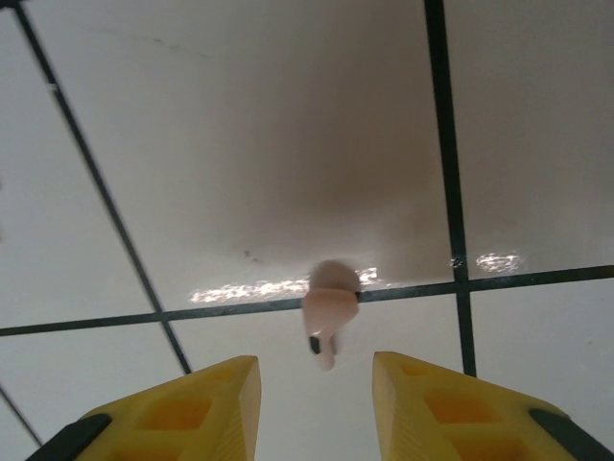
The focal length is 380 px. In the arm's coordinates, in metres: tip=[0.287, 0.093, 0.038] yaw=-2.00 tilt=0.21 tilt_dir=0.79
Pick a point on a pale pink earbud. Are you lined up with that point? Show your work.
Pale pink earbud: at (329, 309)
Where the gripper would land: (328, 323)
Error right in the image ≈ 0.000 m
Error up in the image ≈ 0.004 m
Image right, in the arm's axes = (cos(yaw), sin(yaw)) = (cos(-2.00), sin(-2.00)) = (-0.416, -0.909)
Image up, in the arm's axes = (-sin(yaw), cos(yaw)) = (0.909, -0.416)
Move = error right × image right + error up × image up = 0.000 × (-0.416, -0.909) + 0.004 × (0.909, -0.416) = (0.004, -0.002) m
Goal = tip + move = (0.287, 0.093) + (0.004, -0.002) = (0.291, 0.091) m
Length of the move = √(0.004² + (-0.002)²) = 0.004 m
Lined up (within 0.02 m)? 0.004 < 0.02, so yes
